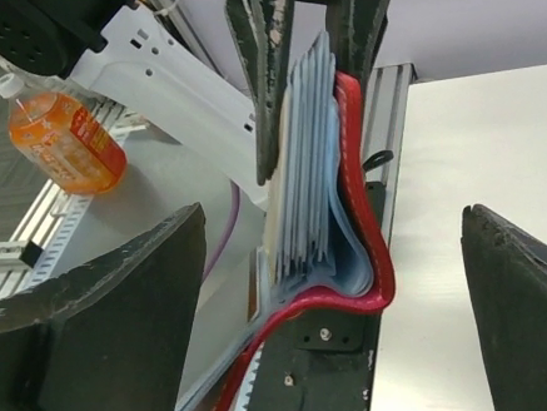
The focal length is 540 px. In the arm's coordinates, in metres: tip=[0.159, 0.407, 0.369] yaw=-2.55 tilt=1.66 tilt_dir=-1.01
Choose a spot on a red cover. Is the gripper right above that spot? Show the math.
Red cover: at (316, 298)
Where the gripper would land: (332, 214)
Error right in the image ≈ -0.005 m
Error up in the image ≈ -0.023 m
Image right, in the arm's axes = (cos(yaw), sin(yaw)) = (cos(-2.55), sin(-2.55)) = (-0.830, -0.558)
Image up, in the arm's axes = (-sin(yaw), cos(yaw)) = (0.558, -0.830)
Move = error right × image right + error up × image up = -0.005 × (-0.830, -0.558) + (-0.023) × (0.558, -0.830) = (-0.009, 0.022) m
Target = tip + move = (0.159, 0.407) + (-0.009, 0.022) = (0.150, 0.429) m
Distance to move = √((-0.009)² + 0.022²) = 0.024 m
Lined up (within 0.02 m)? 0.024 ≥ 0.02, so no
